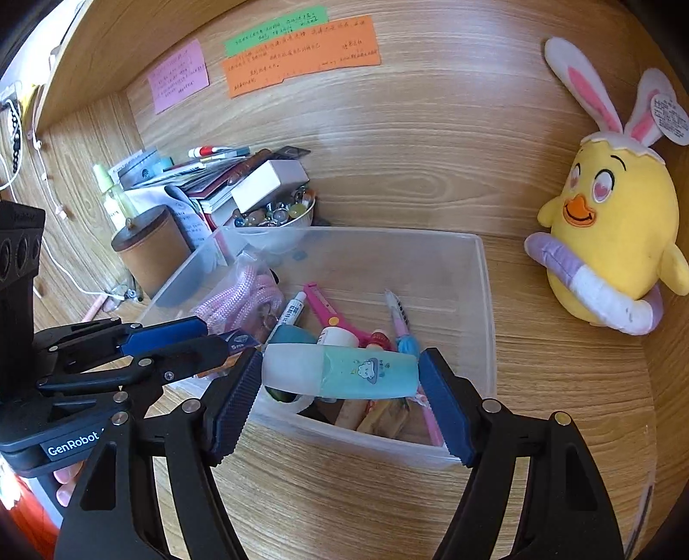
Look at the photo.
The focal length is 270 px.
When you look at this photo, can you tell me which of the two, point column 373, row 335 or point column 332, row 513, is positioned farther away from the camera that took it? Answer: Point column 373, row 335
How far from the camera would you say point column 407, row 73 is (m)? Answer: ~0.207 m
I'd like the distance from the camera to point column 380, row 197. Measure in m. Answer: ~0.326 m
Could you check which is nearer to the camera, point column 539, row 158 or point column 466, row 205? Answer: Point column 539, row 158
